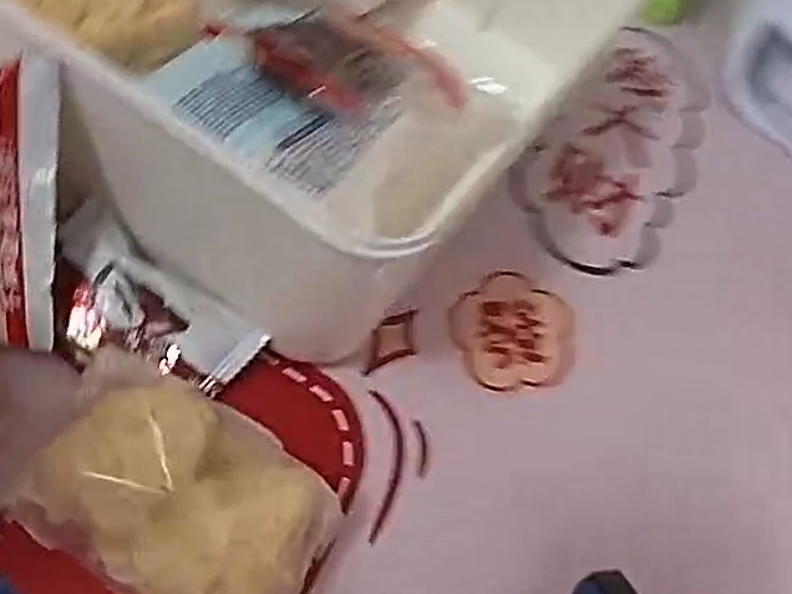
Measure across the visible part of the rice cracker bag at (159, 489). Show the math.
Actual size ≈ 8.0 cm
Edge pixels: (70, 422), (295, 593)
Size in pixels = √((295 - 70)² + (593 - 422)²) = 283 px
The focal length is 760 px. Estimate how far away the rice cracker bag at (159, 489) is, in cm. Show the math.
Distance from the camera = focal length × actual size / size in pixels = 760 × 8.0 / 283 = 21.5 cm
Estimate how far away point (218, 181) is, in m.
0.200
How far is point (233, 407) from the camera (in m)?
0.251
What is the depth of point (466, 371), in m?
0.274
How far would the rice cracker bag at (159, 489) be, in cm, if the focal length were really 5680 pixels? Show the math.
Distance from the camera = focal length × actual size / size in pixels = 5680 × 8.0 / 283 = 160.6 cm
